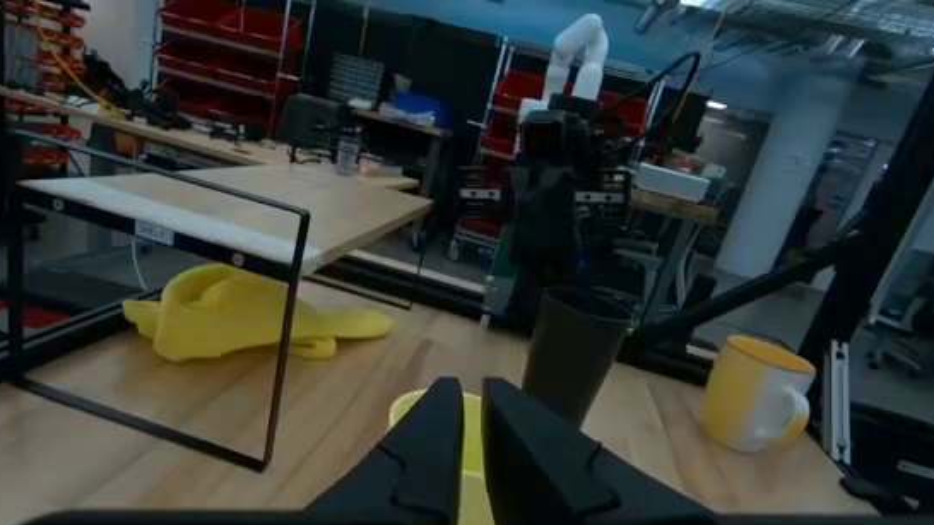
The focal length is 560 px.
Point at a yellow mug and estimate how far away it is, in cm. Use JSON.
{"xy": [755, 418], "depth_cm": 55.1}
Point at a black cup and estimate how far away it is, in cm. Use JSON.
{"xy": [584, 324], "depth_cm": 44.2}
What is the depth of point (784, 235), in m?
4.240
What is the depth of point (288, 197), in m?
0.497
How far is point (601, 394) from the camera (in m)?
0.630
